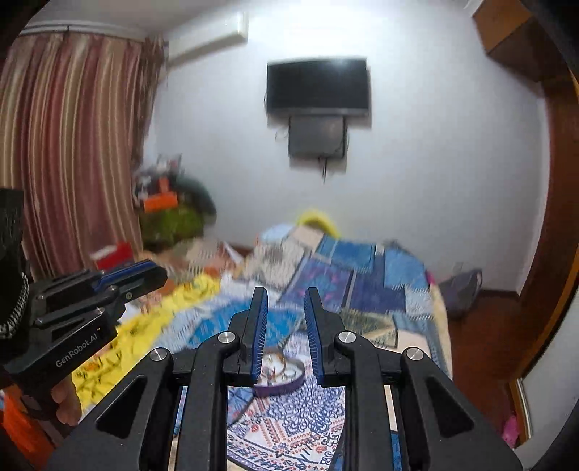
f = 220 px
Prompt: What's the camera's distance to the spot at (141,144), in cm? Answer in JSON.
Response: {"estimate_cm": 182.5}

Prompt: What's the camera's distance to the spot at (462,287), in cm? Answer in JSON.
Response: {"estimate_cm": 116.2}

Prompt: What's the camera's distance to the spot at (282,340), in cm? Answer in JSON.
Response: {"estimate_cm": 45.9}

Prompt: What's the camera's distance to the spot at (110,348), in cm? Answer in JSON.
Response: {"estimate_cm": 43.4}

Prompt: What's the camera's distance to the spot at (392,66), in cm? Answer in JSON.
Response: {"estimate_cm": 107.8}

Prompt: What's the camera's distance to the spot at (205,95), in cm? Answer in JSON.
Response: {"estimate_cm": 162.4}

